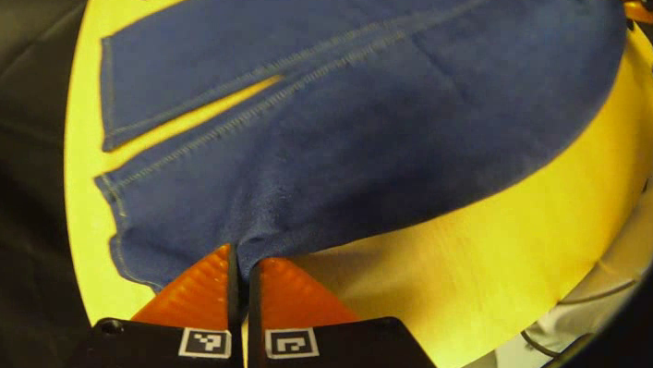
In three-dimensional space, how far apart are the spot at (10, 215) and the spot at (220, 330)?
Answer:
I'd say 53.9 cm.
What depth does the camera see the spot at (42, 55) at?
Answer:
Roughly 27.8 cm.
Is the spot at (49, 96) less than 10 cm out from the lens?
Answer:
no
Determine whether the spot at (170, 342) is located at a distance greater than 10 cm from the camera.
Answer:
no
